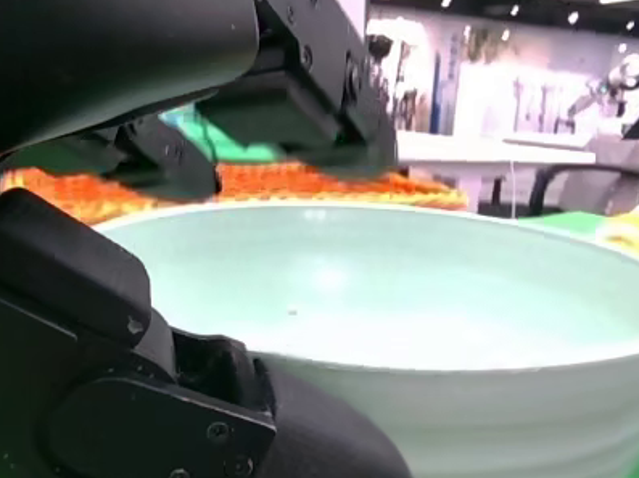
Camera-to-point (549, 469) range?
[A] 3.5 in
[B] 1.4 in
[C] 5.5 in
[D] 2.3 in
[C] 5.5 in
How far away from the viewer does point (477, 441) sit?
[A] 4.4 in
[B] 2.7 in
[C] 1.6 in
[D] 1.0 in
[A] 4.4 in
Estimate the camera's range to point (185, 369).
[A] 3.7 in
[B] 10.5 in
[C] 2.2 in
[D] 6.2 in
[A] 3.7 in
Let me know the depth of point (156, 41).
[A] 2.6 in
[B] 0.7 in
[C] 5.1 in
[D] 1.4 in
[A] 2.6 in
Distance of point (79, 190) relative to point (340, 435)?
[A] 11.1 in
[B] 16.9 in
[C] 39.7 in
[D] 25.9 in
[B] 16.9 in
